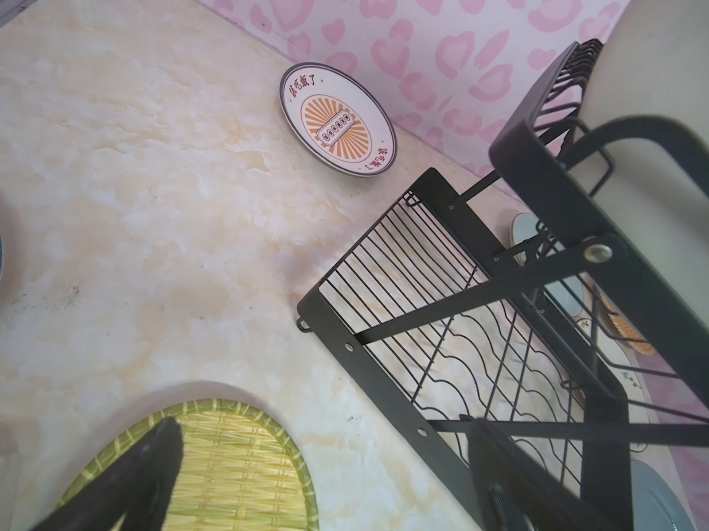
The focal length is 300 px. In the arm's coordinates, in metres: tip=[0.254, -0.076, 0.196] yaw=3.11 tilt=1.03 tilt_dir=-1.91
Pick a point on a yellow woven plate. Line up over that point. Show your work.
Yellow woven plate: at (243, 485)
Where the gripper would land: (218, 437)
Gap right in the picture ≈ 0.025 m
Gap up in the picture ≈ -0.031 m
Picture right, in the arm's axes = (cos(yaw), sin(yaw)) = (cos(3.11), sin(3.11)) = (-1.000, 0.032)
Picture up, in the arm's axes = (-sin(yaw), cos(yaw)) = (-0.032, -1.000)
Move = gap right · picture right + gap up · picture up = 0.025 · (-1.000, 0.032) + (-0.031) · (-0.032, -1.000) = (-0.024, 0.032) m
New position = tip + move = (0.254, -0.076) + (-0.024, 0.032) = (0.230, -0.044) m
Distance to move = √((-0.024)² + 0.032²) = 0.040 m
Already lined up (within 0.02 m)? 0.040 ≥ 0.02, so no
